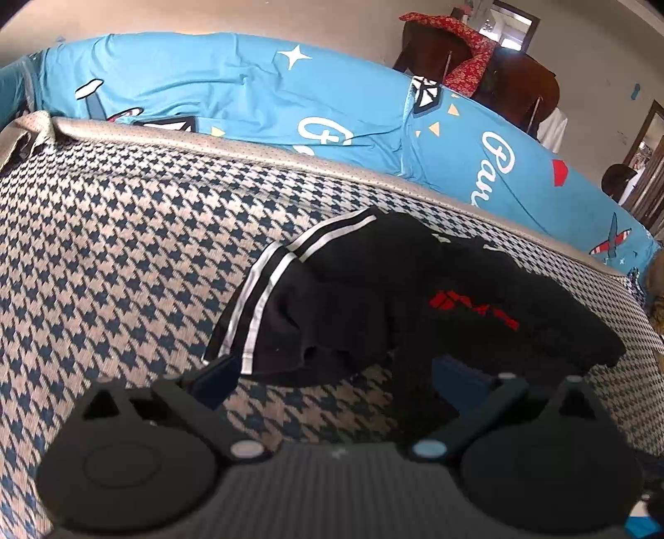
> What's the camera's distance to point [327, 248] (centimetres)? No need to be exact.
29 centimetres
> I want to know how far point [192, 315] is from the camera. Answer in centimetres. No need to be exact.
22 centimetres
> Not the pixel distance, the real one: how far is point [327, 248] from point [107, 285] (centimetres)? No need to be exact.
21 centimetres
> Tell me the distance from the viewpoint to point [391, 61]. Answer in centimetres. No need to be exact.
126 centimetres
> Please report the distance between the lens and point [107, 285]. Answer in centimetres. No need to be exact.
21 centimetres
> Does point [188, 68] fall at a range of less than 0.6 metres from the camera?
yes
